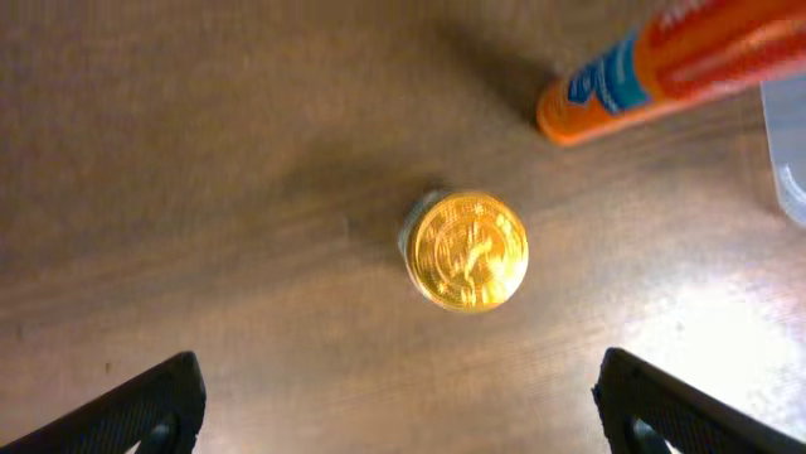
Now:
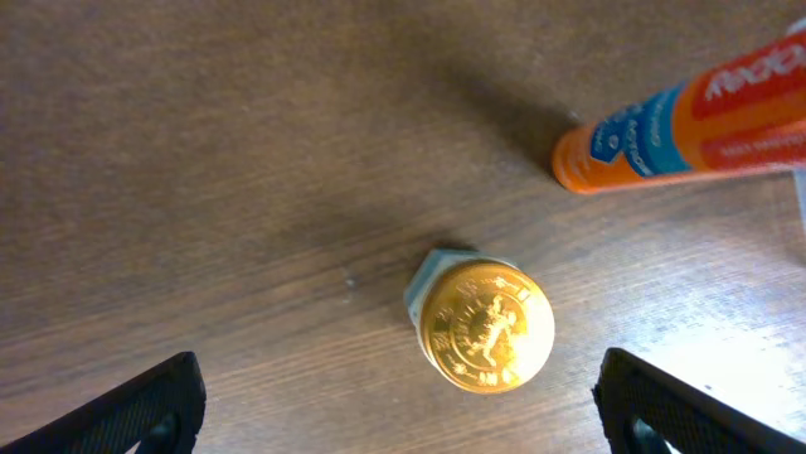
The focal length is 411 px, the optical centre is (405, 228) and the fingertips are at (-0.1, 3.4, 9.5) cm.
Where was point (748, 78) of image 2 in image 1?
[693, 4]
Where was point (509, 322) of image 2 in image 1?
[487, 246]
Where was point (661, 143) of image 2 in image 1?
[625, 78]
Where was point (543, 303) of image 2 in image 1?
[518, 229]
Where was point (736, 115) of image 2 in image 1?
[685, 40]
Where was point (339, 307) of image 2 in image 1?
[336, 247]
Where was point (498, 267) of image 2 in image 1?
[477, 197]
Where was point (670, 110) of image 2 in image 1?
[632, 45]
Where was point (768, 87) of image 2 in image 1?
[711, 9]
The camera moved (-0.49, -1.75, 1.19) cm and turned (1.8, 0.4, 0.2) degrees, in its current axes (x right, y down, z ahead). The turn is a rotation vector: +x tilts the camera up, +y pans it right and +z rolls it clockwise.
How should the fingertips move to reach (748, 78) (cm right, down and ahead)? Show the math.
Match in image 1: (693, 4)
Lens distortion: small
Corrected for the turn = (693, 4) rotated by (-1.8, -0.4, -0.2) degrees = (683, 21)
Disparity in x = 683 − 748 = -65 px
Pixels from centre = 683 − 405 = 278 px
Depth = (focal length × move right − pixels from centre × move ahead) ÷ disparity = (411 × (-0.49) − 278 × 1.19) ÷ (-65) = (-201.39 − 330.82) ÷ (-65) = -532.21 ÷ (-65) = 8.2 cm
Right of the camera = (x − centre x) × depth ÷ focal length = (748 − 405) × 8.2 ÷ 411 = 6.8 cm
Down from the camera = (y − centre y) × depth ÷ focal length = (78 − 228) × 8.2 ÷ 411 = -3.0 cm
From the fingertips = (right, down, depth) − fingertips = (6.8, -3.0, 8.2) − (-0.1, 3.4, 9.5) = (6.9, -6.4, -1.3) cm
Would the fingertips close on that exact spot? no
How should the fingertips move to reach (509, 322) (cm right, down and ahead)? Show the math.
Match in image 1: (487, 246)
Lens distortion: small
Corrected for the turn = (487, 246) rotated by (-1.8, -0.4, -0.2) degrees = (484, 259)
Disparity in y = 259 − 322 = -63 px
Pixels from centre = 259 − 228 = 31 px
Depth = (focal length × move down − pixels from centre × move ahead) ÷ disparity = (411 × (-1.75) − 31 × 1.19) ÷ (-63) = (-719.25 − 36.89) ÷ (-63) = -756.14 ÷ (-63) = 12.0 cm
Right of the camera = (x − centre x) × depth ÷ focal length = (509 − 405) × 12.0 ÷ 411 = 3.0 cm
Down from the camera = (y − centre y) × depth ÷ focal length = (322 − 228) × 12.0 ÷ 411 = 2.7 cm
From the fingertips = (right, down, depth) − fingertips = (3.0, 2.7, 12.0) − (-0.1, 3.4, 9.5) = (3.1, -0.7, 2.5) cm
Would the fingertips close on that exact spot? no
